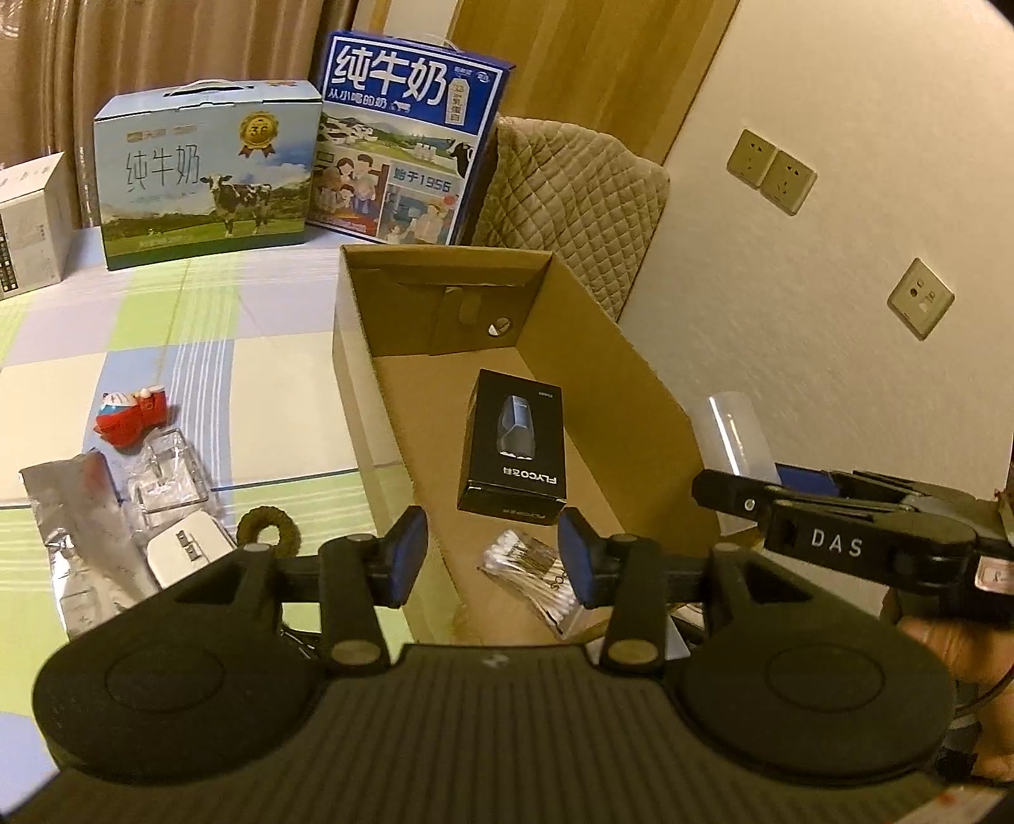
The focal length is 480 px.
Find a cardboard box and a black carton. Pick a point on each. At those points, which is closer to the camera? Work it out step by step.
Cardboard box: at (206, 167), depth ~ 41.0 cm
Black carton: at (512, 464), depth ~ 36.4 cm
Depths: 36.4 < 41.0
Closer: black carton
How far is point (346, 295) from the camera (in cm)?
33.5
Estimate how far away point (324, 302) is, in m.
0.498
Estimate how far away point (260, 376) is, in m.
0.403
